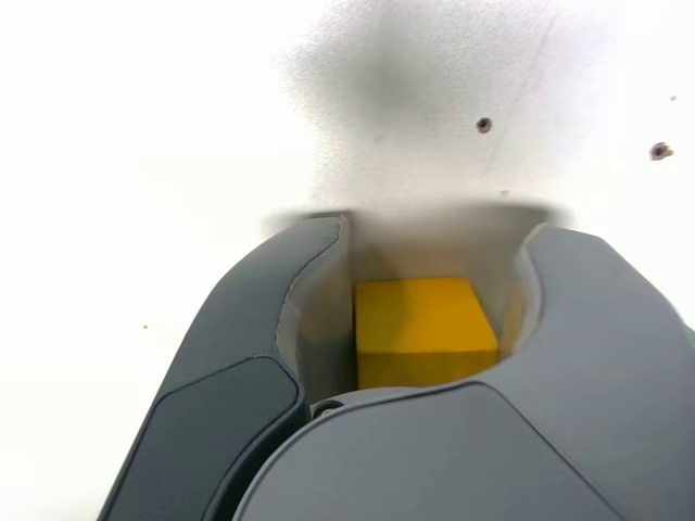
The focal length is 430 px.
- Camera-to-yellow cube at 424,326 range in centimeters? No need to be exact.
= 12
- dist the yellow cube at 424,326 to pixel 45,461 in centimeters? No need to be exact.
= 18
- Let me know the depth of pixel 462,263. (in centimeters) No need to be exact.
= 14
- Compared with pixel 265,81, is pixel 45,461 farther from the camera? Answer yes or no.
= yes
